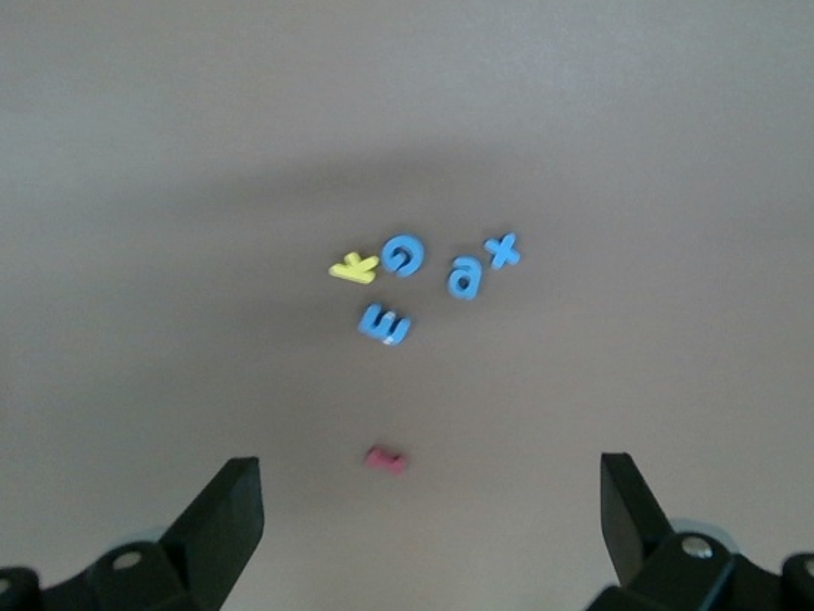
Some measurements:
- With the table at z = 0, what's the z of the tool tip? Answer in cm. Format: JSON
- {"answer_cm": 30.6}
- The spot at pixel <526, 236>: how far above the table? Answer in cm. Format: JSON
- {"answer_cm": 0.0}
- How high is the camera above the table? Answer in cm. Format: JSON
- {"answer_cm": 45.1}
